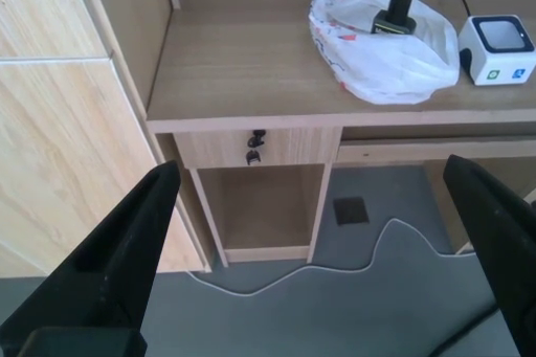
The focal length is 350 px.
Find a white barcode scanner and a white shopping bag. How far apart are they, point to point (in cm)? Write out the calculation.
White barcode scanner: pixel (505, 47), depth ≈ 57.8 cm
White shopping bag: pixel (363, 74), depth ≈ 54.4 cm
Offset in the image plane ≈ 25.2 cm
Depth offset = 57.8 - 54.4 = 3.4 cm
Total distance = √(offset in the image plane² + depth offset²) = √(25.2² + 3.4²) = 25.4 cm
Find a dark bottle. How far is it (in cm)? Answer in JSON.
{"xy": [397, 14], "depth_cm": 52.6}
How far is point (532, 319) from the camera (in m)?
0.09
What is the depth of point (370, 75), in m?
0.54
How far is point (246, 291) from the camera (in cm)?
107.7
